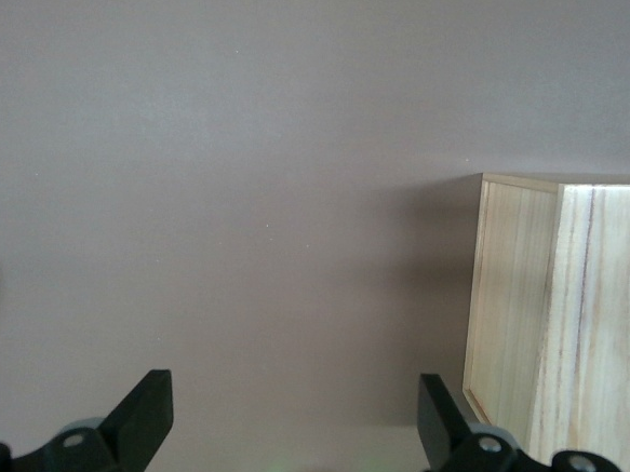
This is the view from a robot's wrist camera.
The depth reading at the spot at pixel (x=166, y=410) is 0.15 meters.
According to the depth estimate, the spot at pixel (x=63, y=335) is 0.66 meters from the camera.
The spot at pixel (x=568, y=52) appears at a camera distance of 0.56 meters.
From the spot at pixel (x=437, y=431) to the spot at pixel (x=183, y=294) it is 0.58 meters.
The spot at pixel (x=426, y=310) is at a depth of 0.64 meters.
